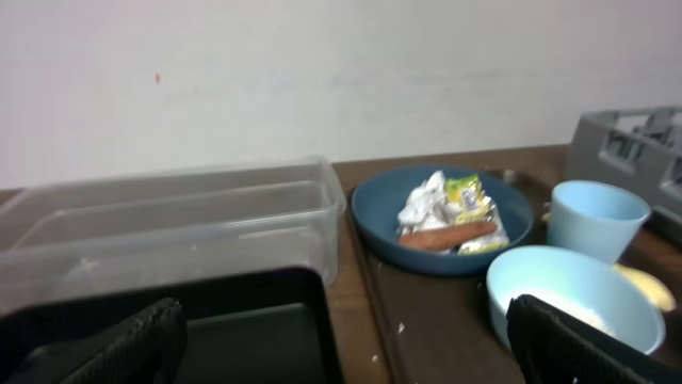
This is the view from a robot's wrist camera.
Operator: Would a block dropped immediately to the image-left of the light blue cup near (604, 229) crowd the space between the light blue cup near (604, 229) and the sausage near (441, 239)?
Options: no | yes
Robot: yes
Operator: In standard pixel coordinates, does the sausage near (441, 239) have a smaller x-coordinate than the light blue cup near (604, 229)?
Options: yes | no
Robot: yes
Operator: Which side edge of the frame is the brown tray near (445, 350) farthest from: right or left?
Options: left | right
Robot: left
